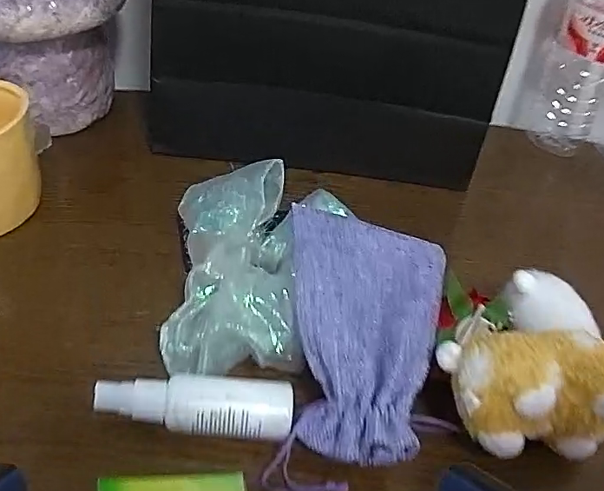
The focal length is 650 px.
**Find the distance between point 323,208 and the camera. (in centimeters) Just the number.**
36.8

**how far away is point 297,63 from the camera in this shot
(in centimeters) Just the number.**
44.8

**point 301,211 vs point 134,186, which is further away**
point 134,186

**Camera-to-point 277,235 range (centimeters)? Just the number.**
35.9

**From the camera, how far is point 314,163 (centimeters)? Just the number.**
49.8

